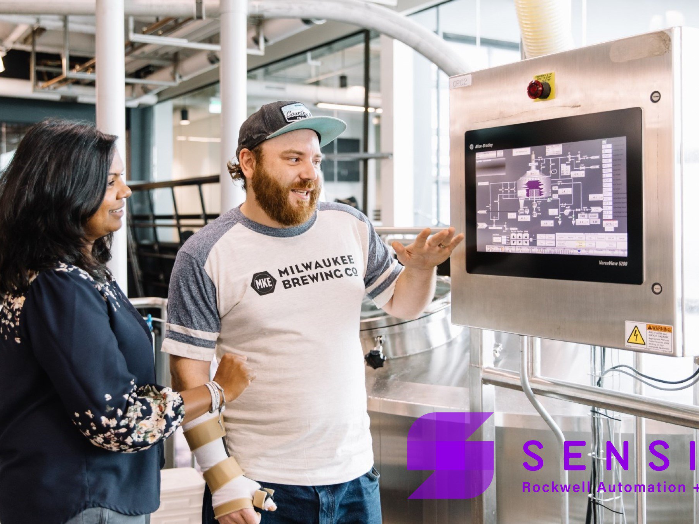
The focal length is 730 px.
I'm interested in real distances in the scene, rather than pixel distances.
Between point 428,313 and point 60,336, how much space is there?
228cm

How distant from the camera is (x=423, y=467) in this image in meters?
2.75

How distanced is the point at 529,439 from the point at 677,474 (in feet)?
1.51

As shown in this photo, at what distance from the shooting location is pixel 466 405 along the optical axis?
103 inches

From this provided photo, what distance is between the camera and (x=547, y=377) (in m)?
1.86

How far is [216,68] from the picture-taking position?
29.8ft

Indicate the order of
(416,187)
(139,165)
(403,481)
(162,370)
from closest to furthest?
(403,481)
(162,370)
(416,187)
(139,165)

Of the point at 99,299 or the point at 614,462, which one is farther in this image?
the point at 614,462

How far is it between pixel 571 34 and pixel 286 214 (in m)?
0.84

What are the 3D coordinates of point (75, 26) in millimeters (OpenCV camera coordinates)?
(-2672, -2303, 6938)

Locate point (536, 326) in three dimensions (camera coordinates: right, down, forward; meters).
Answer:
(0.42, 0.15, 1.67)

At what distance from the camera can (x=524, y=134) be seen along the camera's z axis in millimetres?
1642

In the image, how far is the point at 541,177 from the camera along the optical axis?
5.25 ft

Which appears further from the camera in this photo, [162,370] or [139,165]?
[139,165]

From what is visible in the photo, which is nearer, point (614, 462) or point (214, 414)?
point (214, 414)

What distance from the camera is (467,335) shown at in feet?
11.4

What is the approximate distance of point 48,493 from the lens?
123 centimetres

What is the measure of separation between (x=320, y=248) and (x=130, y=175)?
33.9ft

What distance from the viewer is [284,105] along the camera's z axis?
159cm

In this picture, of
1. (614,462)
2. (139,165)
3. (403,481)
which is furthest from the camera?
(139,165)

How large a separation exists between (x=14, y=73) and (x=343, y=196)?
5.25m

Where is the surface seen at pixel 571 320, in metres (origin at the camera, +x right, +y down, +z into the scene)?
(0.47, 0.13, 1.59)

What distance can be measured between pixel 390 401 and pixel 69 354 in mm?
1696
